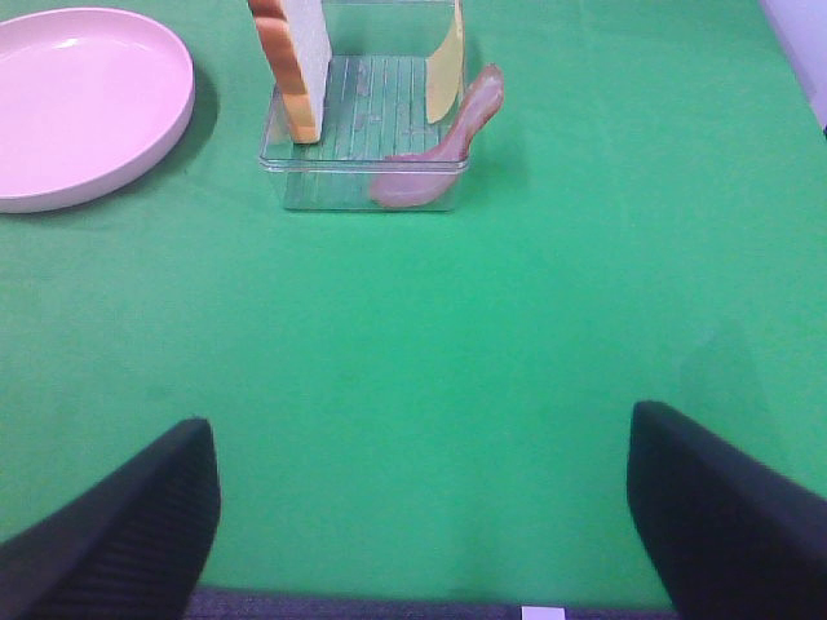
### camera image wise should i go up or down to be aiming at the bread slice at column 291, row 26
up

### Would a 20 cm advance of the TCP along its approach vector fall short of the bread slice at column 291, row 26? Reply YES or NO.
YES

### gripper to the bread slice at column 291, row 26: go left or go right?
left

